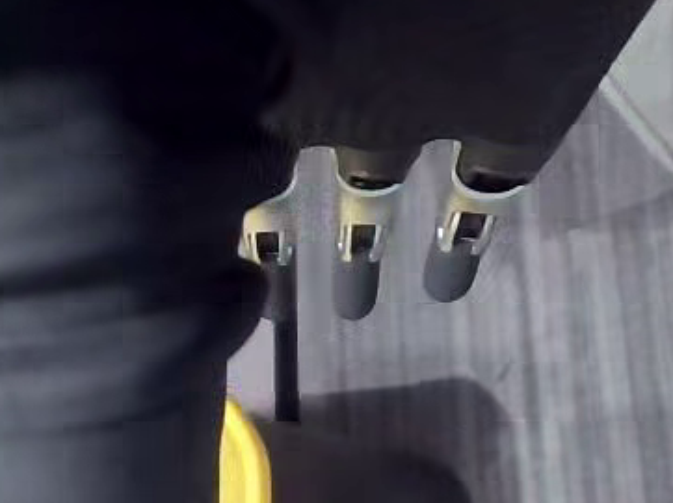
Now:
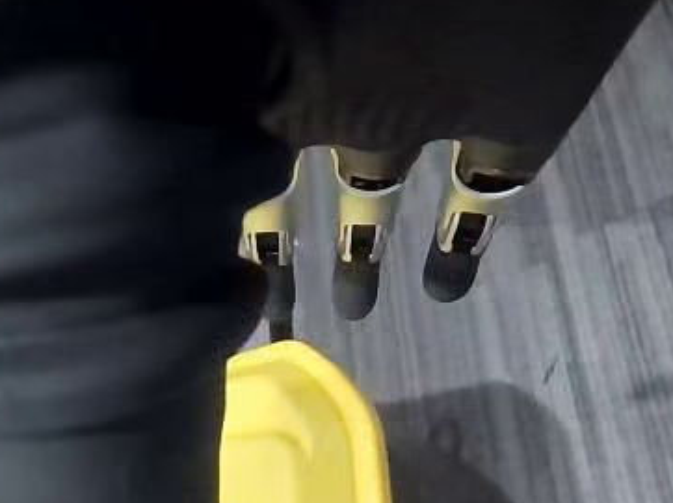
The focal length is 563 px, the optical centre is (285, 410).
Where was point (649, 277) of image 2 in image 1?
[600, 287]
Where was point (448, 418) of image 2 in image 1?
[420, 409]
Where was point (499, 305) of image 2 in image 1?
[471, 306]
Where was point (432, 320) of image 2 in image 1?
[415, 319]
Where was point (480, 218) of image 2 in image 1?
on the gripper
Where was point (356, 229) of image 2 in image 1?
on the gripper
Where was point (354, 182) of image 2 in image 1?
on the gripper
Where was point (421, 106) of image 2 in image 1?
on the gripper
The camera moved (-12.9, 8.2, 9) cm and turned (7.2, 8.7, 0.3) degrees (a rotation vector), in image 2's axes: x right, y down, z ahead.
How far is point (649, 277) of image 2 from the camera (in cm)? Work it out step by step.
Same point in image 1: (600, 287)
Lens distortion: small
Corrected for the turn = (600, 287) rotated by (-7.2, -8.7, -0.3) degrees = (491, 364)
Parallax in x = 491 - 649 = -158 px
Pixels from centre = 491 - 285 = 206 px
Depth = (focal length * move right - pixels from centre * move ahead) / parallax = (563 * (-12.9) - 206 * 9) / (-158) = (-7262.7 - 1854) / (-158) = -9116.7 / (-158) = 57.7 cm
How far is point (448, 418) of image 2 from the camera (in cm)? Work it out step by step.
Same point in image 1: (420, 409)
Lens distortion: small
Corrected for the turn = (420, 409) rotated by (-7.2, -8.7, -0.3) degrees = (333, 479)
Parallax in x = 333 - 448 = -115 px
Pixels from centre = 333 - 285 = 48 px
Depth = (focal length * move right - pixels from centre * move ahead) / parallax = (563 * (-12.9) - 48 * 9) / (-115) = (-7262.7 - 432) / (-115) = -7694.7 / (-115) = 66.9 cm
